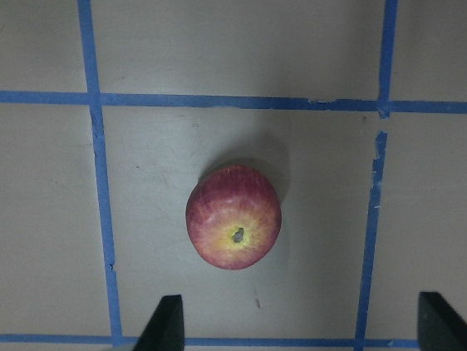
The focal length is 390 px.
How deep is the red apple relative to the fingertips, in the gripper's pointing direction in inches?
4.7 inches
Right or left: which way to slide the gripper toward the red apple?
left
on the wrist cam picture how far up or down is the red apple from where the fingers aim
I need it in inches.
up by 0.5 inches
